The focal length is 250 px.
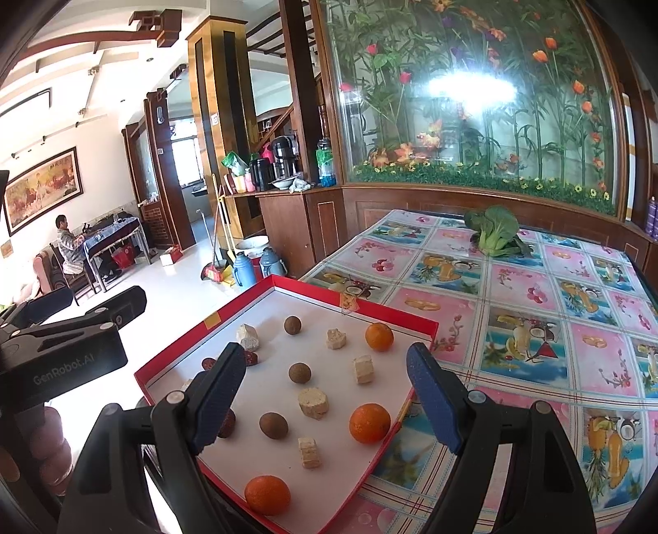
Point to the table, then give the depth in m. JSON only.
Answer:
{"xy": [534, 295], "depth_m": 0.306}

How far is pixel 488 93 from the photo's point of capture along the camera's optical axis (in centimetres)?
83.8

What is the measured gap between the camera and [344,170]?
1474 mm

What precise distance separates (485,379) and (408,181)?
1304mm

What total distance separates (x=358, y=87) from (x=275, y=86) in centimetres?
399.1

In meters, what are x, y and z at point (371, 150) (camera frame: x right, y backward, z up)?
(0.270, -1.362, 0.756)

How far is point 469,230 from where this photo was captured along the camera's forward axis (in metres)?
0.553

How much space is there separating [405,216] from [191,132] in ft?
16.319

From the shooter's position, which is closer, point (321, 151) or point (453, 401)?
point (453, 401)

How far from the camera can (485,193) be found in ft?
3.443

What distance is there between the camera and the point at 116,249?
287.7cm

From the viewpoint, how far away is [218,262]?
222.0 centimetres

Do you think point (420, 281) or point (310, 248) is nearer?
point (420, 281)

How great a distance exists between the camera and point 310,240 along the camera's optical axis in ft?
5.307

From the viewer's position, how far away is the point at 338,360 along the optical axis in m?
0.265

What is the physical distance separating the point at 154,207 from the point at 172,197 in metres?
0.537

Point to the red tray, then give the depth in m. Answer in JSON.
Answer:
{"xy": [415, 324], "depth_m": 0.283}

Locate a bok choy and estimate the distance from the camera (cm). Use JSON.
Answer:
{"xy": [495, 231], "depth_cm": 41.3}

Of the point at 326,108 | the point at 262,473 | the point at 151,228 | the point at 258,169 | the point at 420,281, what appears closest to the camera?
the point at 262,473

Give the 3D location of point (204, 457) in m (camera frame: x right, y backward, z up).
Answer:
(-0.109, -0.166, -0.162)
